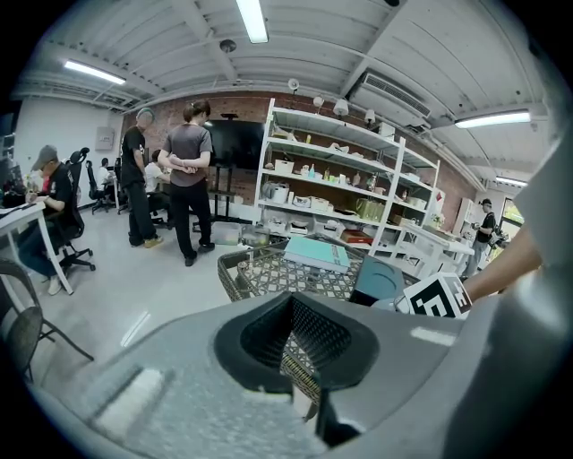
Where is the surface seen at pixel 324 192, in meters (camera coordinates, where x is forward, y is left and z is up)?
(2.362, -0.650, 0.603)

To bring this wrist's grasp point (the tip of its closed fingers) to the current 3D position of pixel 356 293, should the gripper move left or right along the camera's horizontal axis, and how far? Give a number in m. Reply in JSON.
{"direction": "right", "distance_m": 0.163}

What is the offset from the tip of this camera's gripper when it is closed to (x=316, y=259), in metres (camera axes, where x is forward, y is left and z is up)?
(0.366, -0.093, -0.069)

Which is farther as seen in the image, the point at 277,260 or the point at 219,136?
the point at 219,136

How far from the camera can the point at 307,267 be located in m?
0.493

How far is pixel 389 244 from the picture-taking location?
2.336 metres

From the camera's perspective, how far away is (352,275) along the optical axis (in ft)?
1.593

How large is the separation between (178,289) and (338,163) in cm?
280.3

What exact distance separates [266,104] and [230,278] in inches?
109.14

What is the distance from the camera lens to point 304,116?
1.520 m

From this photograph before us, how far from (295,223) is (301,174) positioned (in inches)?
28.65

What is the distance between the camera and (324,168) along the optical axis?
225.4 centimetres

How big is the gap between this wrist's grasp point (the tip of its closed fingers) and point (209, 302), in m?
1.217

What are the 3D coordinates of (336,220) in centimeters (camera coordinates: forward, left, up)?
(217.3, -79.0, 9.3)

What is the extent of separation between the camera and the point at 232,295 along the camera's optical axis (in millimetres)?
322

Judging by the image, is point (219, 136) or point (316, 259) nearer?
point (316, 259)

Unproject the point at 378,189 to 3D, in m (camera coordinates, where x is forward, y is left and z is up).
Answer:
(1.819, -1.372, 0.552)

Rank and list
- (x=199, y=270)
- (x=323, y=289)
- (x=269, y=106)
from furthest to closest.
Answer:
(x=269, y=106) → (x=199, y=270) → (x=323, y=289)

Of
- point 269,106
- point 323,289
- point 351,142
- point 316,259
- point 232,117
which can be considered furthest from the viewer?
point 351,142

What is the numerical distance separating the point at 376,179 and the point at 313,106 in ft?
5.825

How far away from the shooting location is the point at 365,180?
2290mm

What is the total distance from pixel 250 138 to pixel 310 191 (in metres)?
1.305

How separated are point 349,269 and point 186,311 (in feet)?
3.905

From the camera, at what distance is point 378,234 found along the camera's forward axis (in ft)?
6.493

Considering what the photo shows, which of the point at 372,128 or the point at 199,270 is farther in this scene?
the point at 372,128

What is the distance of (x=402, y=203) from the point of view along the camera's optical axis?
1833 millimetres

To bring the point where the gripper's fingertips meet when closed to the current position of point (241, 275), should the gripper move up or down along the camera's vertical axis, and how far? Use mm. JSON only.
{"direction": "down", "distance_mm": 98}
